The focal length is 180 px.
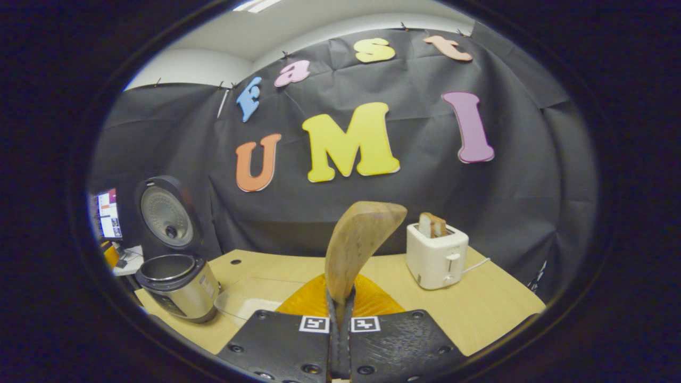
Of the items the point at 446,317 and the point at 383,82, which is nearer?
the point at 446,317

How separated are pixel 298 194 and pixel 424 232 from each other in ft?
1.631

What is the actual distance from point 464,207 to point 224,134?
1.384 metres

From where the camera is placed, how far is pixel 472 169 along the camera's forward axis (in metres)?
0.462

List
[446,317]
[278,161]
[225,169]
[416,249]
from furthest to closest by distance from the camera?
[225,169]
[278,161]
[416,249]
[446,317]

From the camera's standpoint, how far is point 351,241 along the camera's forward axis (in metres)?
0.088

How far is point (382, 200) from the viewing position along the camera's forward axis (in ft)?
1.916

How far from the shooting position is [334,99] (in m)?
0.602

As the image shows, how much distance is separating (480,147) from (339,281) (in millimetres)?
659

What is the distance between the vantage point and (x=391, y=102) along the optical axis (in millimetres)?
519

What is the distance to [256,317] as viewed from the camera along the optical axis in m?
0.062

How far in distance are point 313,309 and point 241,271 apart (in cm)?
66.4

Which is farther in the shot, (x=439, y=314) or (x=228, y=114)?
(x=228, y=114)

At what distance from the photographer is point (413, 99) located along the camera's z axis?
0.485 m

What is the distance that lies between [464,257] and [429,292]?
0.140 metres

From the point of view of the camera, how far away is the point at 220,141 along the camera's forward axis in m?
0.891

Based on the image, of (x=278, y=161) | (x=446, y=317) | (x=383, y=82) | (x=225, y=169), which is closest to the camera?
(x=446, y=317)

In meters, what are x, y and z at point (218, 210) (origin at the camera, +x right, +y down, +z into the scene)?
(-0.722, 0.023, 0.886)

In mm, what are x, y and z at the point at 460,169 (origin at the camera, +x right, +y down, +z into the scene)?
(416, -143, 476)

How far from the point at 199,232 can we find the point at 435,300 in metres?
0.631

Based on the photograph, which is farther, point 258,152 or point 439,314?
point 258,152

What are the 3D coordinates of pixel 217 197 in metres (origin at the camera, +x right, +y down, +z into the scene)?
(-0.727, -0.068, 0.880)

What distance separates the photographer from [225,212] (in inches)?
34.63
